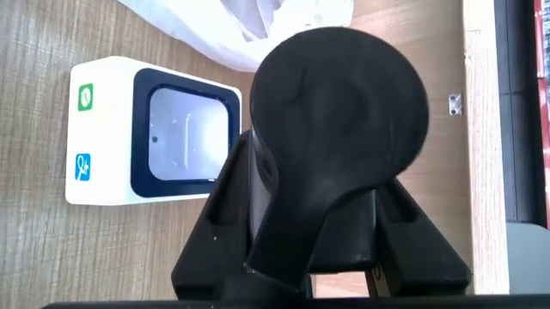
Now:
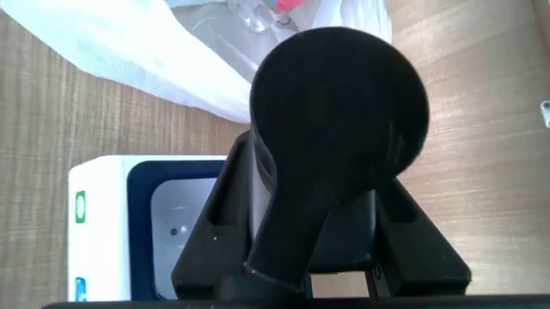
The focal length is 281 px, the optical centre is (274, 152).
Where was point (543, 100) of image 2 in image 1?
[451, 94]
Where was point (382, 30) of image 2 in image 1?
[346, 9]
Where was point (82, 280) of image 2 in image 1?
[85, 155]
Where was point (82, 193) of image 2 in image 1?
[90, 85]
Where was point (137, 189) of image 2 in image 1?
[140, 88]
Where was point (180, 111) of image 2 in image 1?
[165, 40]
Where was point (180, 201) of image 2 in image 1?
[170, 107]
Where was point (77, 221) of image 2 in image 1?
[81, 109]
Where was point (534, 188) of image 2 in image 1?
[432, 159]
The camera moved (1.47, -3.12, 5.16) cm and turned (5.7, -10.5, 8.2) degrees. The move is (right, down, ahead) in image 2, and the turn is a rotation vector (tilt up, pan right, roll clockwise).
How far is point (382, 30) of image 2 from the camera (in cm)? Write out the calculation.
Same point in image 1: (346, 9)
Lens distortion: small
Without the rotation = (346, 9) rotated by (-5.7, 10.5, -8.2) degrees = (379, 23)
Disparity in y = 23 - 30 = -7 px, too small to triangulate
Estimated depth ≈ 28.2 cm
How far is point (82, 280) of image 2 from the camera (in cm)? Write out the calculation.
Same point in image 1: (85, 155)
Lens distortion: small
Without the rotation = (85, 155) rotated by (-5.7, 10.5, -8.2) degrees = (155, 203)
Disparity in y = 203 - 280 = -77 px
Pixels from centre = 203 - 152 = 51 px
Depth = (focal length · move down - pixels from centre · move ahead) / disparity = (281 · (-3.12) - 51 · 5.16) / (-77) = (-876.72 - 263.16) / (-77) = -1139.88 / (-77) = 14.8 cm
